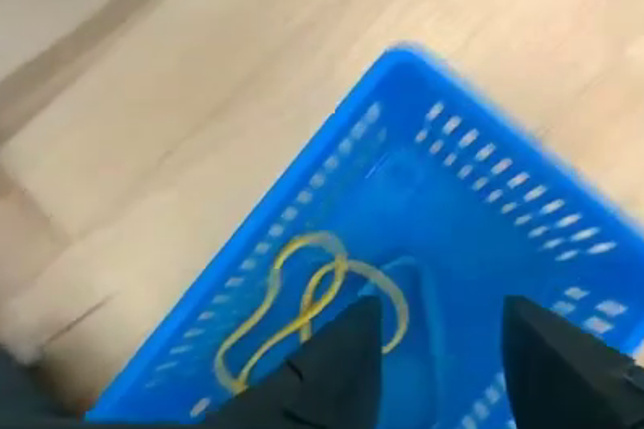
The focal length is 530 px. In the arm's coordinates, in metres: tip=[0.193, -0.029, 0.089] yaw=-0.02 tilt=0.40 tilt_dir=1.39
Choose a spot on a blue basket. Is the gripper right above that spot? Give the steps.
Blue basket: at (439, 191)
Going straight down, the gripper lands at: (401, 288)
Offset right in the picture: about 0.015 m
Offset up in the picture: about 0.038 m
Picture right, in the arm's axes = (cos(yaw), sin(yaw)) = (cos(-0.02), sin(-0.02)) = (1.000, -0.020)
Picture up, in the arm's axes = (-sin(yaw), cos(yaw)) = (0.020, 1.000)
Move = offset right * picture right + offset up * picture up = 0.015 * (1.000, -0.020) + 0.038 * (0.020, 1.000) = (0.016, 0.038) m
Target = tip + move = (0.193, -0.029) + (0.016, 0.038) = (0.209, 0.009) m
Distance to move = sqrt(0.016^2 + 0.038^2) = 0.041 m
Lined up (within 0.02 m)? 0.041 >= 0.02, so no
